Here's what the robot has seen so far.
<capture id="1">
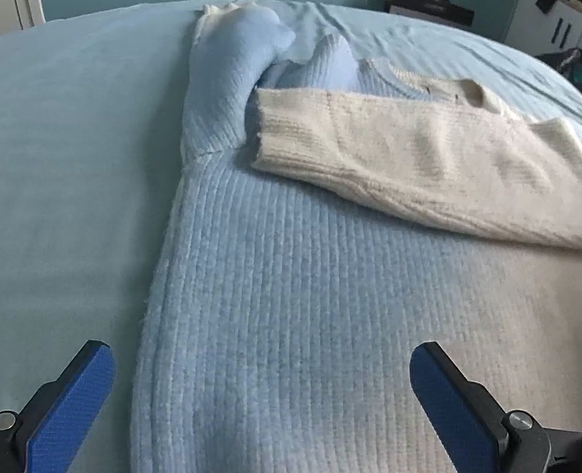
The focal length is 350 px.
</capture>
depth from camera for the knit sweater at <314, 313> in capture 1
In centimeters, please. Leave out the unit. 22.0
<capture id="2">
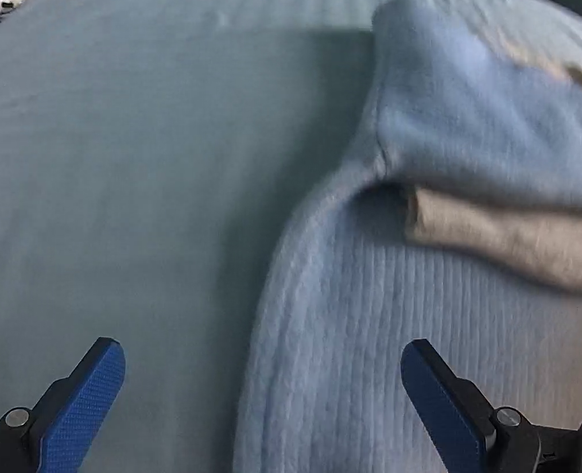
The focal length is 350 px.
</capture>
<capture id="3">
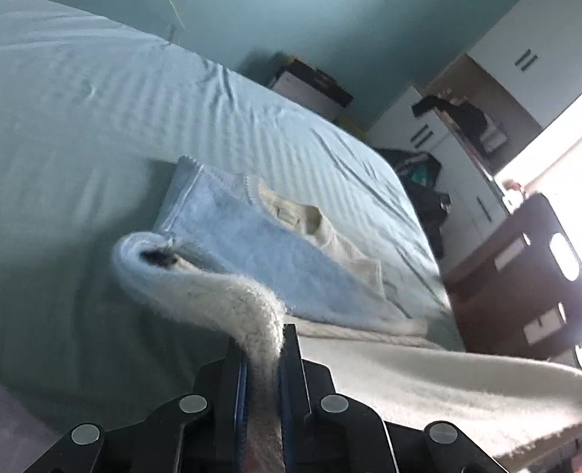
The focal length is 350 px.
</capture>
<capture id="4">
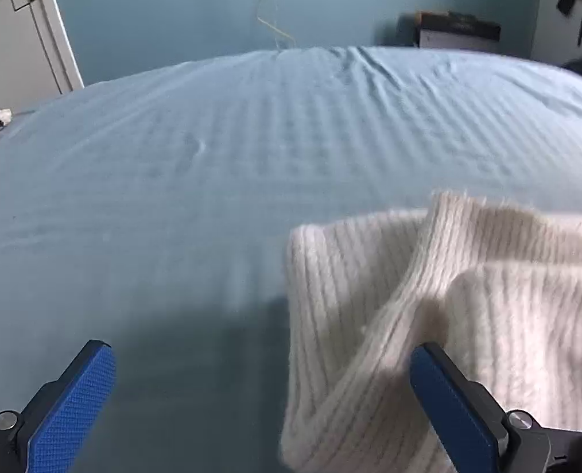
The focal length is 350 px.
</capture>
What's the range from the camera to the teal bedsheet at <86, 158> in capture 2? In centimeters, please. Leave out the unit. 25.0
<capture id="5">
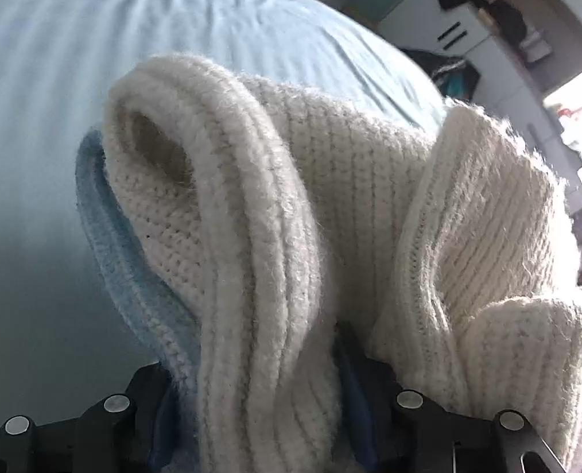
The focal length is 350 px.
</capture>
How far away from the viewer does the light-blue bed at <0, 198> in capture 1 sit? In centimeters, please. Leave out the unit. 25.2
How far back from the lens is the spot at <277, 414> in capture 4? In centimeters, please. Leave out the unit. 23.3
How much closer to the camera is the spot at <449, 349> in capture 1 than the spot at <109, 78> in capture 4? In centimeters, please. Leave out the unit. 124.8
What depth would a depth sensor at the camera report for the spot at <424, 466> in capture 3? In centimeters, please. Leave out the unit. 6.3
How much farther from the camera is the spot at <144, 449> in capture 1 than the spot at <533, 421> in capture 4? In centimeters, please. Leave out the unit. 8.3
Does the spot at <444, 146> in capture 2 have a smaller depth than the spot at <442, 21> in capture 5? yep
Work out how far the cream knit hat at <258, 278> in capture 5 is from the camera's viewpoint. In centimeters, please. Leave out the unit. 7.7
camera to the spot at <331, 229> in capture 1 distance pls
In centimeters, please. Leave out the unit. 26.4
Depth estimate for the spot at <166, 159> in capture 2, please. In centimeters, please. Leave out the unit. 24.8
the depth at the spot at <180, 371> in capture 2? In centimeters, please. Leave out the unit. 17.7
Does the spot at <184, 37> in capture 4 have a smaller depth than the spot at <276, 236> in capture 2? nope
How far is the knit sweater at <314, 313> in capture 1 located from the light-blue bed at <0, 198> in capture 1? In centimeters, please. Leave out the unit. 30.5
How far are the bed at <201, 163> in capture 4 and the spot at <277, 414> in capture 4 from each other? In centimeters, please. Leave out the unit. 31.9
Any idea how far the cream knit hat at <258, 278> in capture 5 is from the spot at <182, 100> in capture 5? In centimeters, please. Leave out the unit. 4.6
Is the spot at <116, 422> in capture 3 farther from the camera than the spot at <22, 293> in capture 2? yep
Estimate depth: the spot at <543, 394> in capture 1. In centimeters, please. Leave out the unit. 19.8
